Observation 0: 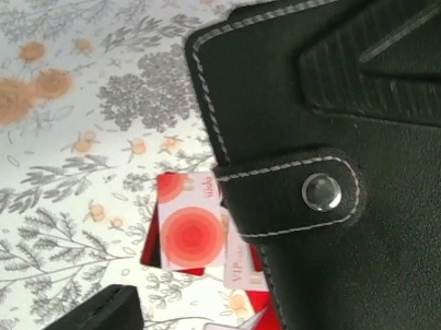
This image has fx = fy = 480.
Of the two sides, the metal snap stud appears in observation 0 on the right.
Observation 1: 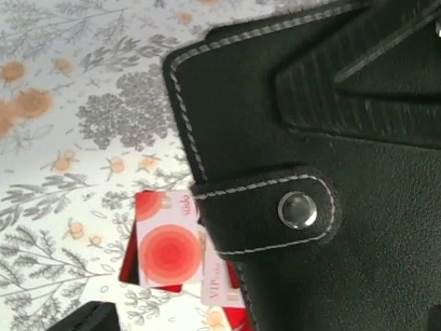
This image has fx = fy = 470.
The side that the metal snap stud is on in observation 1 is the right.
